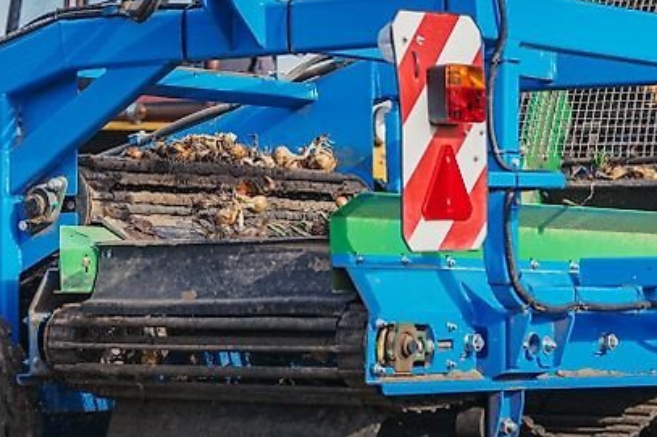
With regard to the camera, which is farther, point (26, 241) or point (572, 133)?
point (572, 133)

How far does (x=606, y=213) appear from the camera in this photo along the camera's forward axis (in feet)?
18.1

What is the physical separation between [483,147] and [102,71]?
1500 mm

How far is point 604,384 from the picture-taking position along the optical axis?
4928 mm

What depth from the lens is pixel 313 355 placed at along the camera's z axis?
14.4ft

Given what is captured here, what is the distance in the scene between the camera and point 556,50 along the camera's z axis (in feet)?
16.0

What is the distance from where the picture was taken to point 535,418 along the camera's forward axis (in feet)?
16.9

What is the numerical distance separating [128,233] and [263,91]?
48.3 inches

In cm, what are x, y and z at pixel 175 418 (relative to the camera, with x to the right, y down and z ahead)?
(-41, 53, 479)

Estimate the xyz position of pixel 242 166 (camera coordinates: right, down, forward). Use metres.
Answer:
(-0.29, -0.18, 6.17)

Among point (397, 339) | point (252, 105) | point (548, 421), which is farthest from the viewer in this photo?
point (252, 105)

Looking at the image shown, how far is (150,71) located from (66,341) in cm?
80

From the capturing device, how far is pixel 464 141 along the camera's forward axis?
14.8 feet

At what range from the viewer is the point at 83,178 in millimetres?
5553

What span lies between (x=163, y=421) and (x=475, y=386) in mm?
852

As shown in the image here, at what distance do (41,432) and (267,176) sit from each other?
59.7 inches

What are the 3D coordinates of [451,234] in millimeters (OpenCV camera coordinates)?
(300, 39, 4476)

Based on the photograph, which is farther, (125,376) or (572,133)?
(572,133)

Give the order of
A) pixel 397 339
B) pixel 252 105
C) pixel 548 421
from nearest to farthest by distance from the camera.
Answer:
pixel 397 339, pixel 548 421, pixel 252 105

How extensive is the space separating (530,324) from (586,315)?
0.93 feet

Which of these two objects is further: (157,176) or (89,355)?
(157,176)

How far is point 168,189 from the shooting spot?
5.95m

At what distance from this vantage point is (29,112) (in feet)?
17.8
